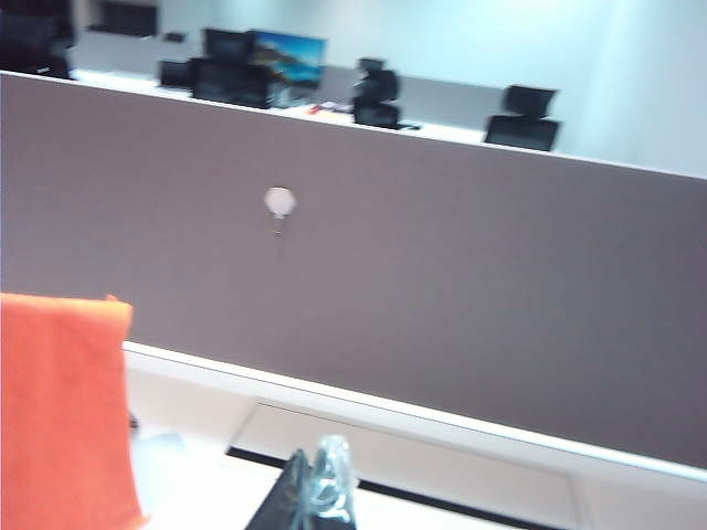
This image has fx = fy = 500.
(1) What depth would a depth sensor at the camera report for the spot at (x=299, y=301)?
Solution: 595 millimetres.
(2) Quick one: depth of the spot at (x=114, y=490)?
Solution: 406 millimetres.
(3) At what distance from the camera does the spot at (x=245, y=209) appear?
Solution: 568 millimetres.
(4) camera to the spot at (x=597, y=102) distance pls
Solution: 3138 millimetres.
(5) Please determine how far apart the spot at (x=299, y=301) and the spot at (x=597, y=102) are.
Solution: 3155 millimetres.
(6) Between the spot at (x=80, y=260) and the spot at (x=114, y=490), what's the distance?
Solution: 339 millimetres.
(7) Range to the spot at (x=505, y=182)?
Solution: 500 millimetres.
